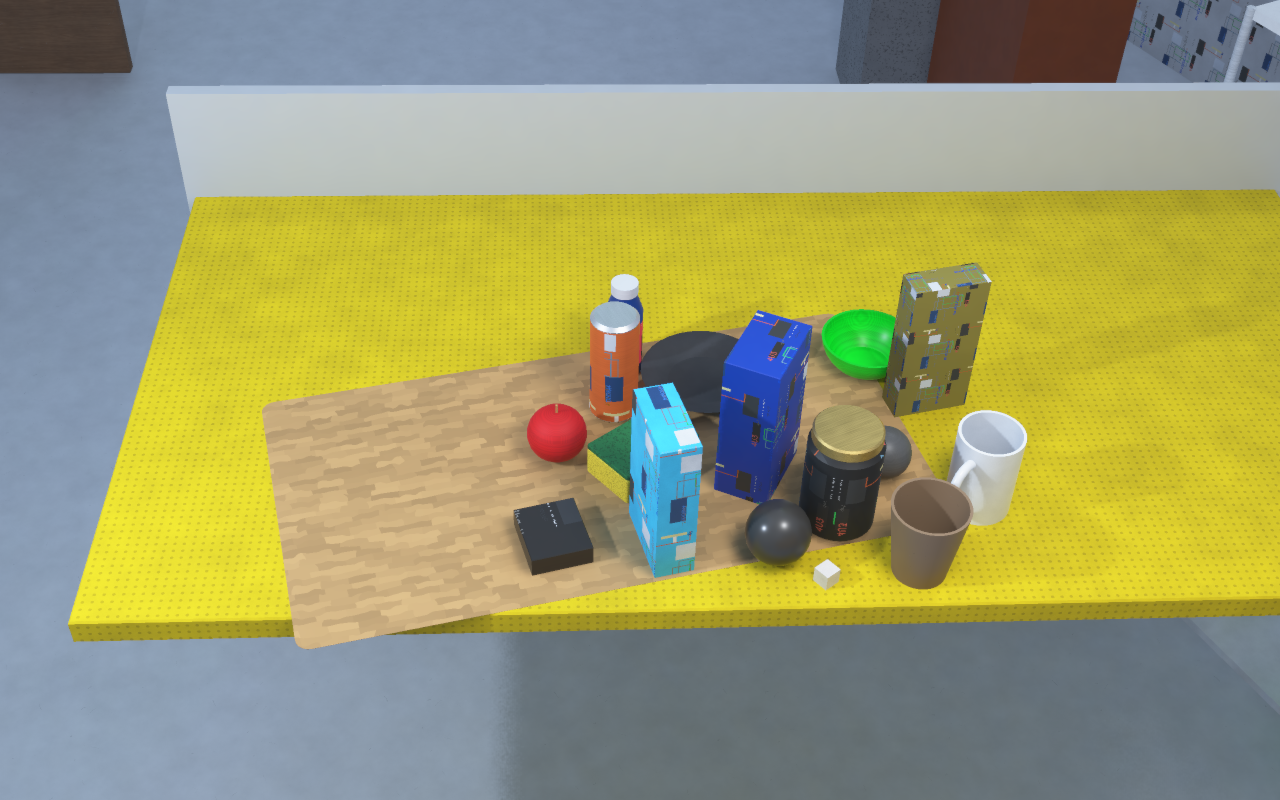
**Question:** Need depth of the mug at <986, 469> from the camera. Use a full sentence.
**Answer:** Seen from the camera, the mug at <986, 469> lies at a depth of 1.53 metres.

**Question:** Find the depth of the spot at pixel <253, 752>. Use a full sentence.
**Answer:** The camera is separated from the spot at pixel <253, 752> by 2.35 metres.

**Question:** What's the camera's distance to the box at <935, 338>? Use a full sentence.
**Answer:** Measured from the camera, the box at <935, 338> is 1.64 metres away.

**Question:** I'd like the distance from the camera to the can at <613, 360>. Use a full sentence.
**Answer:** The can at <613, 360> lies at roughly 1.62 metres from the camera.

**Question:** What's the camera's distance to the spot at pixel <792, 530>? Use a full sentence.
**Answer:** From where the picture was taken, the spot at pixel <792, 530> is about 1.49 metres away.

